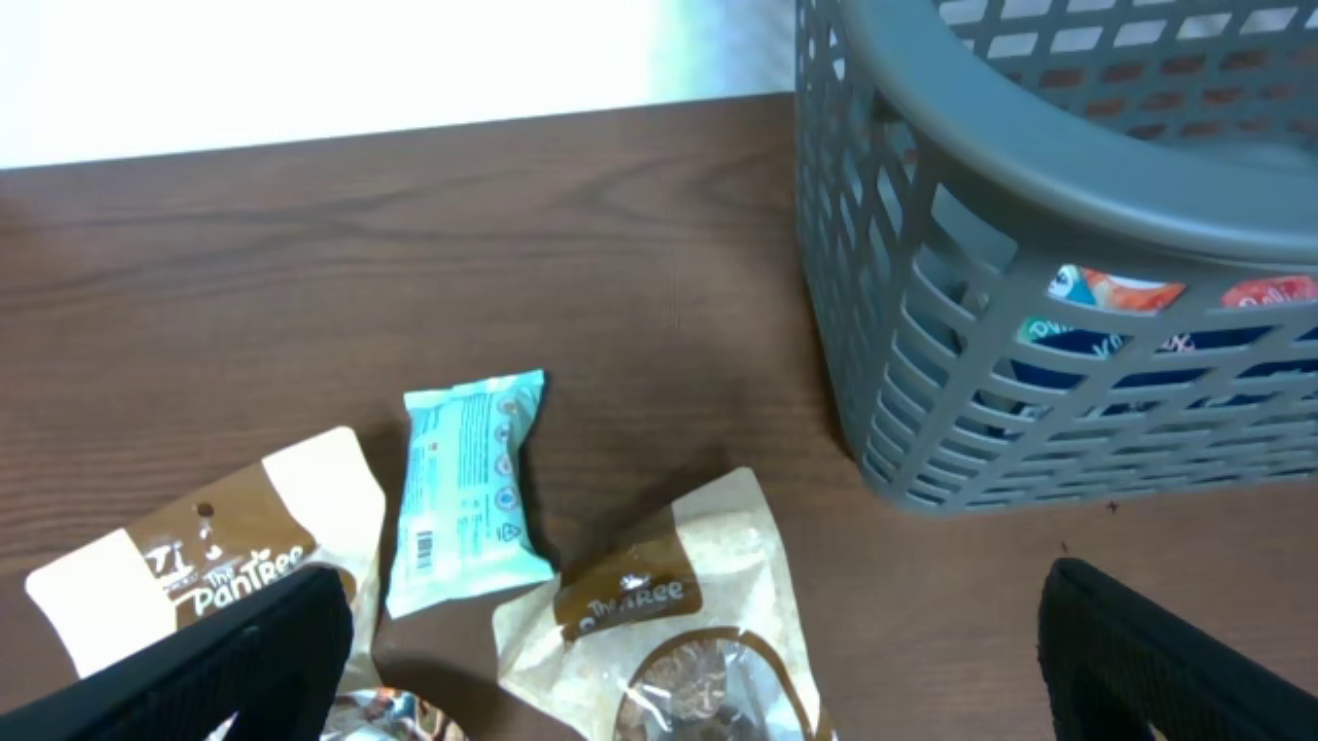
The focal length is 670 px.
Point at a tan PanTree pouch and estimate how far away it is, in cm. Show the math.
Position in the image: (651, 647)
Edges: (501, 681), (795, 601)
Apparent span = sqrt((795 - 501)^2 + (681 - 601)^2) = 305 px
Physical span: about 14.2 cm
Depth = focal length * physical span / apparent span = 670 * 14.2 / 305 = 31.2 cm
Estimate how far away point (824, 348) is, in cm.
38.8
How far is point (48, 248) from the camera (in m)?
0.51
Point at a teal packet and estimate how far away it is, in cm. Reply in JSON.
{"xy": [464, 556], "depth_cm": 33.7}
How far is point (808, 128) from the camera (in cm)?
32.3
